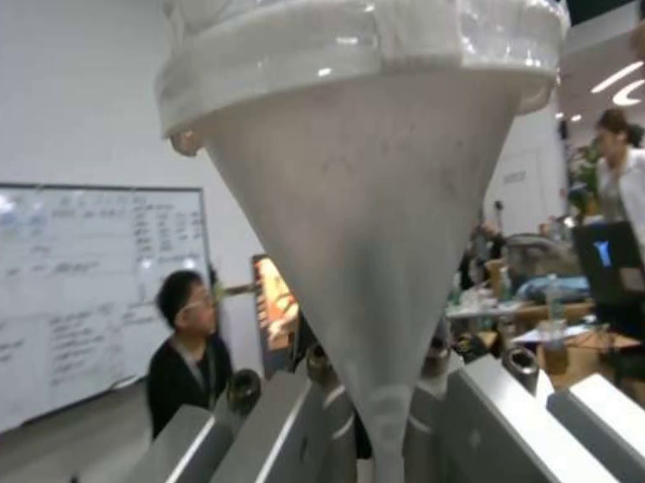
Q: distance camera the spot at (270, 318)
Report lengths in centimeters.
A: 131.7 centimeters.
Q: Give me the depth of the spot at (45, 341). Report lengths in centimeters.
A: 204.5 centimeters.
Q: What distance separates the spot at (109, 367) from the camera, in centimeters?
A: 228.2 centimeters.
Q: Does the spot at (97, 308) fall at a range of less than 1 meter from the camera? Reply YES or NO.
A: NO.
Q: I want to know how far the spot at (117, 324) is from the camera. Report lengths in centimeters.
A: 234.3 centimeters.
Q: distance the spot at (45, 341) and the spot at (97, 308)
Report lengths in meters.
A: 0.280 meters.
